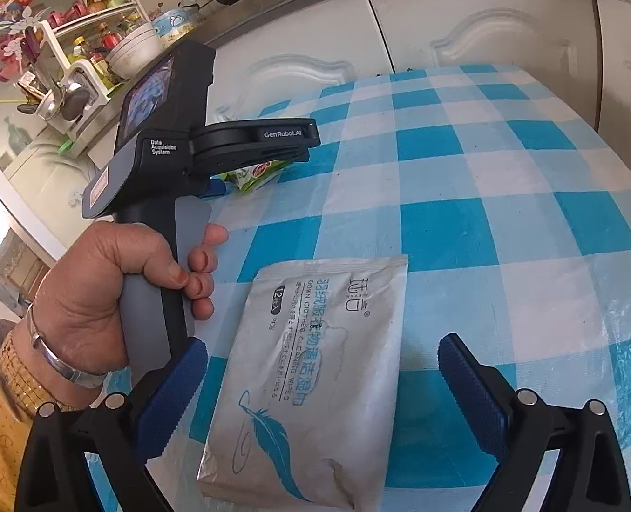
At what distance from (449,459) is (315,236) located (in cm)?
15.9

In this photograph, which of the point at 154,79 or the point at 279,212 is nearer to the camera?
the point at 154,79

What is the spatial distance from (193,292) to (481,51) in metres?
0.50

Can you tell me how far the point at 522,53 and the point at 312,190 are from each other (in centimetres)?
43.8

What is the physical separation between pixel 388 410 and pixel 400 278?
6.8 centimetres

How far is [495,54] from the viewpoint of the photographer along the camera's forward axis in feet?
1.00

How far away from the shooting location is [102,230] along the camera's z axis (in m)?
0.11

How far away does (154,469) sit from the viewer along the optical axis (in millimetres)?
123

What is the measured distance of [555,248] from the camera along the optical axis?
12.3 cm

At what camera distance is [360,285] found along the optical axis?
14.8cm

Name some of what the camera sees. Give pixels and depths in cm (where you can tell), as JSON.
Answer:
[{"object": "dish rack", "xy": [66, 77]}, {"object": "wrapper", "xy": [256, 175], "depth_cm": 25.2}]

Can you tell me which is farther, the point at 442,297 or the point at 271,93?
the point at 271,93

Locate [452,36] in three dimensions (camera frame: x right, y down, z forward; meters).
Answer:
(0.207, -0.342, 0.308)

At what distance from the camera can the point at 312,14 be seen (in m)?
0.33

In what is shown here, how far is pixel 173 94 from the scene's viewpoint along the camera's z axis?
129 millimetres

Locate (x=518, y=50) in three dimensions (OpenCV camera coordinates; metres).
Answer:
(0.323, -0.336, 0.284)

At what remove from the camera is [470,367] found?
80 millimetres

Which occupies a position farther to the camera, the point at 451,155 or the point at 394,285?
the point at 451,155
